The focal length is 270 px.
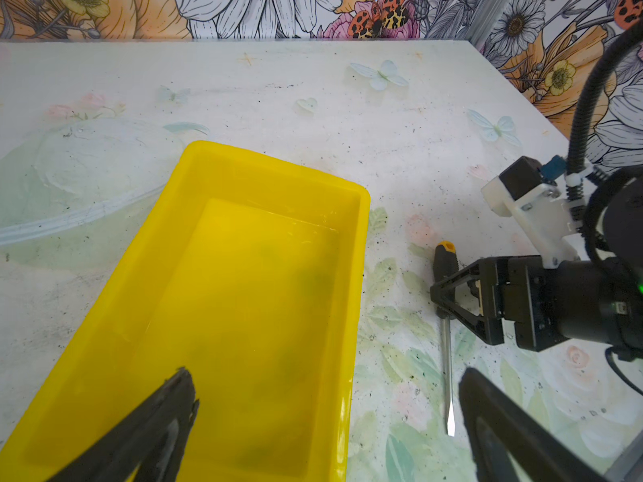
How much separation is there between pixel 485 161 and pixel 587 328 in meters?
0.337

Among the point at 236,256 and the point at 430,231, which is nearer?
the point at 236,256

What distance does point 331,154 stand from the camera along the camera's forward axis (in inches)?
15.34

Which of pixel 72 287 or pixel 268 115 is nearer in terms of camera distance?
pixel 72 287

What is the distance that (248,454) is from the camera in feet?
0.711

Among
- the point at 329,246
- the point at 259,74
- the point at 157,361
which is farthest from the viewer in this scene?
the point at 259,74

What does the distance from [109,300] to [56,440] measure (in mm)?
76

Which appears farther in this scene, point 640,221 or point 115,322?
point 115,322

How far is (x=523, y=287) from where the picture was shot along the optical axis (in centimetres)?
20.2

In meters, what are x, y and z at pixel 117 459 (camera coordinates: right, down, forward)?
(-0.046, 0.046, 0.064)

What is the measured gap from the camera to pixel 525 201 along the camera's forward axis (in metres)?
0.223

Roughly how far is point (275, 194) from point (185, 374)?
218mm

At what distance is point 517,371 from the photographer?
0.289 metres

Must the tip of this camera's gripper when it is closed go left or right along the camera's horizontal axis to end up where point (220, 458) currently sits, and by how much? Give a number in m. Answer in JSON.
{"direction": "left", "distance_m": 0.078}

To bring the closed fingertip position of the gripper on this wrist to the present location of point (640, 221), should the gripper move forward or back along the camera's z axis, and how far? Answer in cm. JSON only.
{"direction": "forward", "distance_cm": 3.0}

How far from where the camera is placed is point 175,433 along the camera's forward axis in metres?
0.086

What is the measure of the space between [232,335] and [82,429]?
0.107 m

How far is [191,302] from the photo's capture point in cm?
25.8

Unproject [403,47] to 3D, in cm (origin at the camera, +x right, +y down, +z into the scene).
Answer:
(18.4, -40.3, 58.5)

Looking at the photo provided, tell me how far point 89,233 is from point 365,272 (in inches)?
11.19

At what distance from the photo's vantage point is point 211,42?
45.9cm

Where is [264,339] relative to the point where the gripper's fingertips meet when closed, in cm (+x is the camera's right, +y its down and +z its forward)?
(-5.5, 3.7, 16.1)

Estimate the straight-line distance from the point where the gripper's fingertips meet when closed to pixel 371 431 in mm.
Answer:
185

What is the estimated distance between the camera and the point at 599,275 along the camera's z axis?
0.182m

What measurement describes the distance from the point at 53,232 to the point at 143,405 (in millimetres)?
289

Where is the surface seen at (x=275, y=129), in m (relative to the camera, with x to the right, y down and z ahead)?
(-0.067, -0.152, 0.391)

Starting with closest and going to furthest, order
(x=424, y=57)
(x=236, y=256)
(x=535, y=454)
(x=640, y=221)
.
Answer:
(x=535, y=454), (x=640, y=221), (x=236, y=256), (x=424, y=57)
